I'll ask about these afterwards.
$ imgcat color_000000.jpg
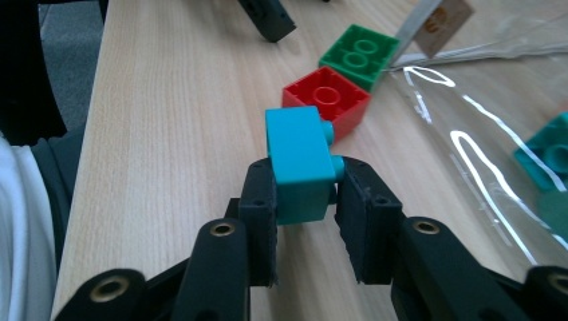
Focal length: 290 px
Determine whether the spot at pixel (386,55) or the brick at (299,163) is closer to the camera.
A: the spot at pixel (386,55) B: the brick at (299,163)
B: the brick at (299,163)
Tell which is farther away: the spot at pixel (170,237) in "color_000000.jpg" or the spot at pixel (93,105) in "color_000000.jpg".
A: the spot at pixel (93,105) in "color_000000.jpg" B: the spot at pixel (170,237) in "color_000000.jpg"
A: the spot at pixel (93,105) in "color_000000.jpg"
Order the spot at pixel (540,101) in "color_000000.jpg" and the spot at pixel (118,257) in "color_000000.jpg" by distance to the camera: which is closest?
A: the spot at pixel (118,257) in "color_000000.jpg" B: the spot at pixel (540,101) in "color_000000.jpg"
A: the spot at pixel (118,257) in "color_000000.jpg"
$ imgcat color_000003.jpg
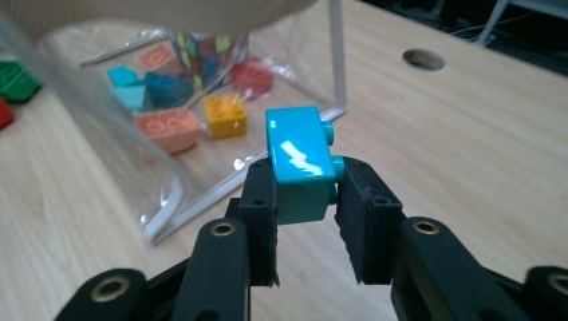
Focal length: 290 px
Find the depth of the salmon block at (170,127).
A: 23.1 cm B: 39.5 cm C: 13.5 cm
A: 23.1 cm
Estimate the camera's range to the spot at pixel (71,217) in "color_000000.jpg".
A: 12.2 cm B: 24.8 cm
A: 12.2 cm
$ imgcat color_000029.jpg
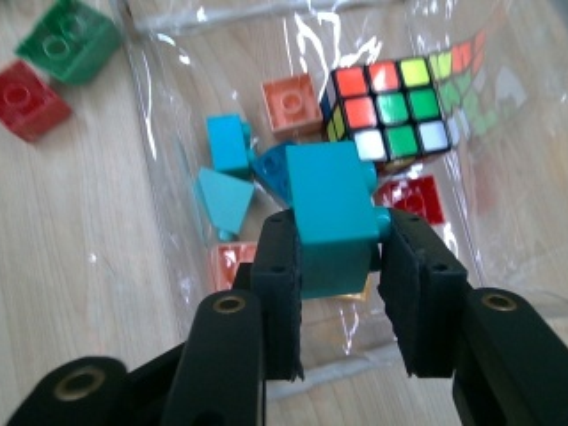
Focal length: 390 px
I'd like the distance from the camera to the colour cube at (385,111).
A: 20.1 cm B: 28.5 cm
A: 20.1 cm
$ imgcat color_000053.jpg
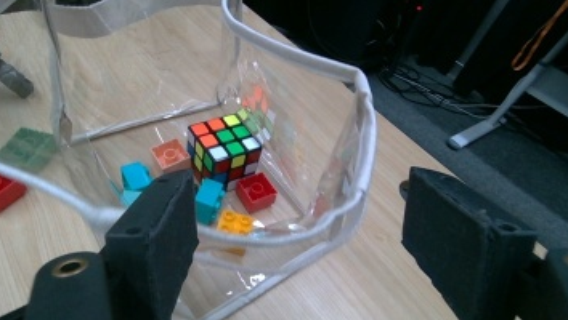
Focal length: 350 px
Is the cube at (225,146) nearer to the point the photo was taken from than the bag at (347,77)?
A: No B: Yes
A: No
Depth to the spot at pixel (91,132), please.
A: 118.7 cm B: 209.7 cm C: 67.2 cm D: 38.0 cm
D: 38.0 cm
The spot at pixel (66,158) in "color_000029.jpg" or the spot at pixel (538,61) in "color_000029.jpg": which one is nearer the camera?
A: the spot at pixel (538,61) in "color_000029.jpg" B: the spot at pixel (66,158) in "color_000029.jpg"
B: the spot at pixel (66,158) in "color_000029.jpg"
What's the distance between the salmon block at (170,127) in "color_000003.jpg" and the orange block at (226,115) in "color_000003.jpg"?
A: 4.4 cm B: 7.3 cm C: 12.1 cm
A: 4.4 cm
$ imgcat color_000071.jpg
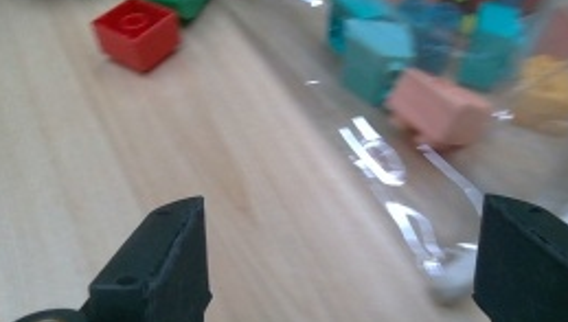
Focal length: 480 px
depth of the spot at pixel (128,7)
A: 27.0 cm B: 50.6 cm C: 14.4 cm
A: 27.0 cm
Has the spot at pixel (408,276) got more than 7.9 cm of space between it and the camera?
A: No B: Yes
B: Yes
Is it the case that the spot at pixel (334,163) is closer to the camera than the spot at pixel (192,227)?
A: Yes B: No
B: No
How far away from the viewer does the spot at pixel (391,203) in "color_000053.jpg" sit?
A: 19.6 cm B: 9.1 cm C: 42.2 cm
C: 42.2 cm
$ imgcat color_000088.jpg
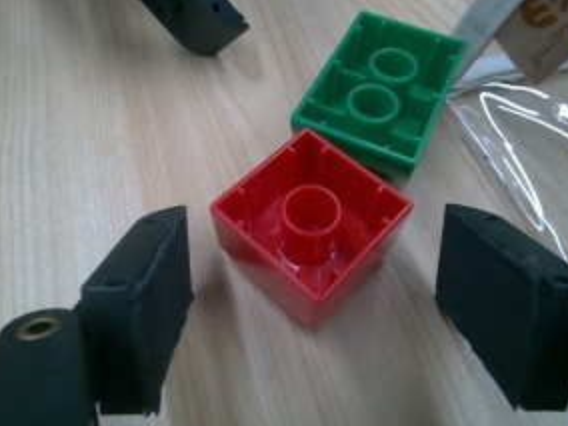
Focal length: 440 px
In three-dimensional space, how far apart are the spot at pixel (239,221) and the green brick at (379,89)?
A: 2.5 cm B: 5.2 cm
B: 5.2 cm
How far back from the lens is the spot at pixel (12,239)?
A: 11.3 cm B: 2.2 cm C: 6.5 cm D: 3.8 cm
A: 11.3 cm
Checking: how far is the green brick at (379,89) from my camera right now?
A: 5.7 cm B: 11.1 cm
B: 11.1 cm
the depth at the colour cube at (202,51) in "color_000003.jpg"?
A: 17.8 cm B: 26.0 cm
B: 26.0 cm
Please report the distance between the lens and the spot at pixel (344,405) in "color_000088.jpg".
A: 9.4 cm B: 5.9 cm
A: 9.4 cm
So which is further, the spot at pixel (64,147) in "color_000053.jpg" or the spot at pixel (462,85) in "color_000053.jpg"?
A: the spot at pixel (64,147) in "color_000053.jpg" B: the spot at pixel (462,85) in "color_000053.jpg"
B: the spot at pixel (462,85) in "color_000053.jpg"
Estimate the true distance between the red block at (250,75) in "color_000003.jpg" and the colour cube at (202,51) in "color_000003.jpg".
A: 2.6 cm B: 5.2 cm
B: 5.2 cm
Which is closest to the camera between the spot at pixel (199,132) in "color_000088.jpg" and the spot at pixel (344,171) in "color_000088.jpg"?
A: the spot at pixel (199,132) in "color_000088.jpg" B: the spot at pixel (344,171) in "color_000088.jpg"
B: the spot at pixel (344,171) in "color_000088.jpg"
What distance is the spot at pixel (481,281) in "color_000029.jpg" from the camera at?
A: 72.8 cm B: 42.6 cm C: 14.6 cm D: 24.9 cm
D: 24.9 cm
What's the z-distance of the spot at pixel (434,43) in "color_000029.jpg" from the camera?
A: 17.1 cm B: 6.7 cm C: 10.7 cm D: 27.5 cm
D: 27.5 cm
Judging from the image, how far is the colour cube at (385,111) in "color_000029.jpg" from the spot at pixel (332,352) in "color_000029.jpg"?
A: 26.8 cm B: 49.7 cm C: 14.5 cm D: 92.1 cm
C: 14.5 cm
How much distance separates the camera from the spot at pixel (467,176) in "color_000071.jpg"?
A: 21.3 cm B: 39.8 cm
A: 21.3 cm
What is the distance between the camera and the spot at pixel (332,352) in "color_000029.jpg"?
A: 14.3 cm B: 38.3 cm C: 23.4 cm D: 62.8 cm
C: 23.4 cm
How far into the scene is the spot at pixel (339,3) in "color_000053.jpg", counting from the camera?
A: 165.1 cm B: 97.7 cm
A: 165.1 cm
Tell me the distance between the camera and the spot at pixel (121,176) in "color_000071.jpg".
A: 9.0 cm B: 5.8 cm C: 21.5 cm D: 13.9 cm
C: 21.5 cm
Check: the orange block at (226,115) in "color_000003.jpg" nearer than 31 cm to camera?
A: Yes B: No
A: Yes
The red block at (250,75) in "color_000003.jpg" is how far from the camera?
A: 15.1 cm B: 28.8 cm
B: 28.8 cm
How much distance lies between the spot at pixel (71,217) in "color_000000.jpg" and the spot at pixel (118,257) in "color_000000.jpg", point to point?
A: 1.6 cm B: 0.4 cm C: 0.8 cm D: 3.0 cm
D: 3.0 cm
